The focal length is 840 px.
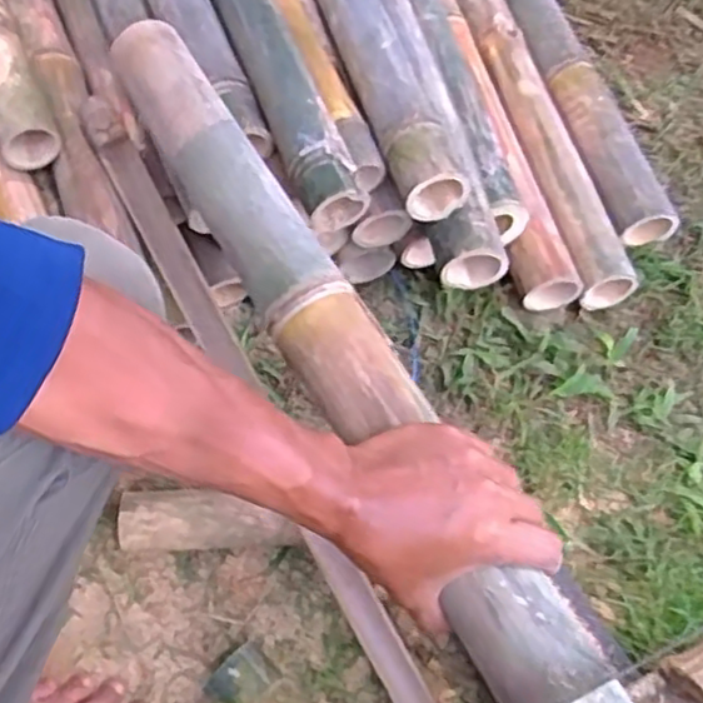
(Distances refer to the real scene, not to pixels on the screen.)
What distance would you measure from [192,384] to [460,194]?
39.7 cm

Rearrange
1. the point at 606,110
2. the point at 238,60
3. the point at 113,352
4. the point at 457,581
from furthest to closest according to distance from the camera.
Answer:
the point at 606,110 > the point at 238,60 > the point at 457,581 > the point at 113,352

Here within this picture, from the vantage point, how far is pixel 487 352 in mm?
868

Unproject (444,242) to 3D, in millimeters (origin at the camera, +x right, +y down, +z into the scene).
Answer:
(81, -98, 766)

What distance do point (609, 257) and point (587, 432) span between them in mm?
181

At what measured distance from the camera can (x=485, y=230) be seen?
76.2 centimetres

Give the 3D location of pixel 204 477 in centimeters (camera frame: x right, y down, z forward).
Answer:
(-7.8, 6.6, 43.7)

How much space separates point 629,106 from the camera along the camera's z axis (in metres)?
1.061

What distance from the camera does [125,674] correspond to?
680 mm

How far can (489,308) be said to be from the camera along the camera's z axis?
34.78 inches

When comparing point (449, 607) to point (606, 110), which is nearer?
point (449, 607)

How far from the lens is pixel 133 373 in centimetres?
39.2

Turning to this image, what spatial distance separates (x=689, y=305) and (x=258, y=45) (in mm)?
519

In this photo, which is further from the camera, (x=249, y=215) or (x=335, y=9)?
(x=335, y=9)

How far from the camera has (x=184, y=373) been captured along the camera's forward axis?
16.35 inches

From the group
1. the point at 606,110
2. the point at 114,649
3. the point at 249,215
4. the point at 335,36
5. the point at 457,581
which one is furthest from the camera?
the point at 606,110

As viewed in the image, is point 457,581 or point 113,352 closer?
point 113,352

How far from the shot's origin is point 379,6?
0.872m

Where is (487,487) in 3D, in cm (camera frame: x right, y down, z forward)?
(7.8, 7.9, 50.6)

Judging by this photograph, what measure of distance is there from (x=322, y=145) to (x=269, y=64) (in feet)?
0.378

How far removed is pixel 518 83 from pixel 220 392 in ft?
2.320

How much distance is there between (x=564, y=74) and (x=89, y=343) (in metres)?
0.773

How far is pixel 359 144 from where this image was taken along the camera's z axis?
0.778 metres
